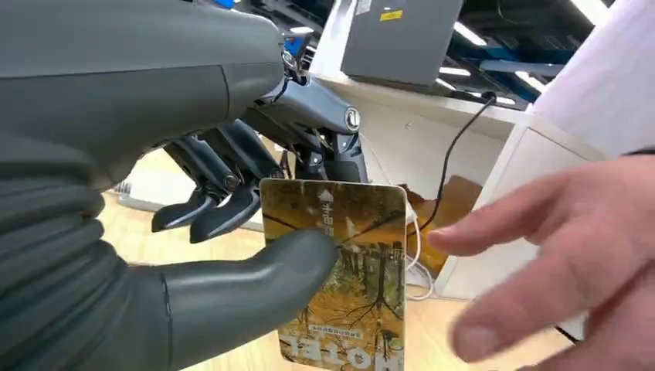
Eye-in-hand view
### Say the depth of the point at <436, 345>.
Approximately 0.312 metres

